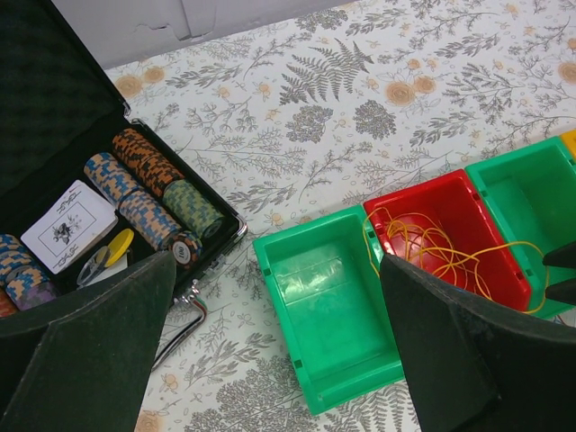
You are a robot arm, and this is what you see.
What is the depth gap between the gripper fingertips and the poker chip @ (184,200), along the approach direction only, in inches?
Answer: 7.4 in
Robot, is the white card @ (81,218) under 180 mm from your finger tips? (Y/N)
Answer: N
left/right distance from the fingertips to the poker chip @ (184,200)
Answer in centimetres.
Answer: Left by 10.8 cm
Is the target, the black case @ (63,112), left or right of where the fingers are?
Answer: Left
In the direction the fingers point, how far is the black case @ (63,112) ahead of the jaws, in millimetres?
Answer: 262 mm
